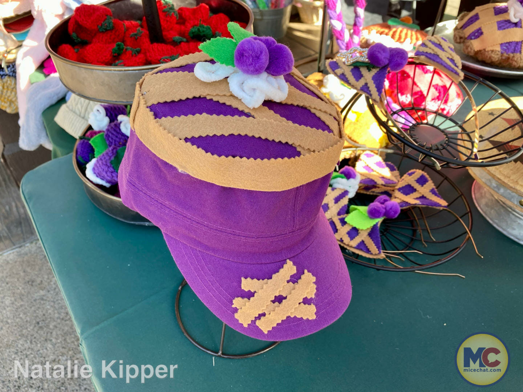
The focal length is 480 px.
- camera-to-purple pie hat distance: 34.0 cm
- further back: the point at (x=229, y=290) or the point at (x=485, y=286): The point at (x=485, y=286)
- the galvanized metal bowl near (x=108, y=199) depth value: 53.3 cm
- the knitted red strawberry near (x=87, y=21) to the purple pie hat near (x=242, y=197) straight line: 27.3 cm
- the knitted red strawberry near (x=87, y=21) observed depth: 47.7 cm
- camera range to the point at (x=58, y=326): 74.1 cm
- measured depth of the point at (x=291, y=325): 37.2 cm
